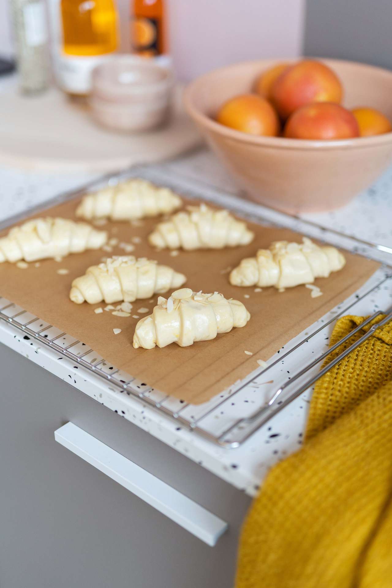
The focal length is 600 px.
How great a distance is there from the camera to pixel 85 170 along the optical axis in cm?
116

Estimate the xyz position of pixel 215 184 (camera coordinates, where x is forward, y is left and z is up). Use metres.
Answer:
(1.12, -0.04, 0.20)

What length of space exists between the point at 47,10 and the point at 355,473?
1.56 meters

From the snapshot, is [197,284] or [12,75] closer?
[197,284]

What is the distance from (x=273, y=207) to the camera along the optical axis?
1022 millimetres

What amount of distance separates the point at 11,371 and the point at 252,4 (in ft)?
3.01

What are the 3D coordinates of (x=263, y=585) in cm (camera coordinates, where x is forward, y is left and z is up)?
(52, -6, -25)

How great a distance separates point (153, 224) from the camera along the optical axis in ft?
3.20

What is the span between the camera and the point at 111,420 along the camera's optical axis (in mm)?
673

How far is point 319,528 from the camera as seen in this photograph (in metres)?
0.50

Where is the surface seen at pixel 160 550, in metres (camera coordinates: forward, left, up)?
(0.69, 0.04, -0.29)

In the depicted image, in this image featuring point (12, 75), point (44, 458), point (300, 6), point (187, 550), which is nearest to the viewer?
point (187, 550)

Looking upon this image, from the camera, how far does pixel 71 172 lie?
1.16 metres

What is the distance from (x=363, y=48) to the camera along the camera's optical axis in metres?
1.13

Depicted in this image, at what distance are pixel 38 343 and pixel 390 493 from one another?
16.5 inches

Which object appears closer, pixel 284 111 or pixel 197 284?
pixel 197 284

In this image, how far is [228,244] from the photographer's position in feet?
2.97

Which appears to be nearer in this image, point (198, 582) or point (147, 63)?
point (198, 582)

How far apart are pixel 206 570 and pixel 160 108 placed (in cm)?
92

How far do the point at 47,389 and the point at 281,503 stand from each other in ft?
1.17

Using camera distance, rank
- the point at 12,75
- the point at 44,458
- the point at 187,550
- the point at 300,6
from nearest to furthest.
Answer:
the point at 187,550 < the point at 44,458 < the point at 300,6 < the point at 12,75

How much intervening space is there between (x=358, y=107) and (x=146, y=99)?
0.42 meters

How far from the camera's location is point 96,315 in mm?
752
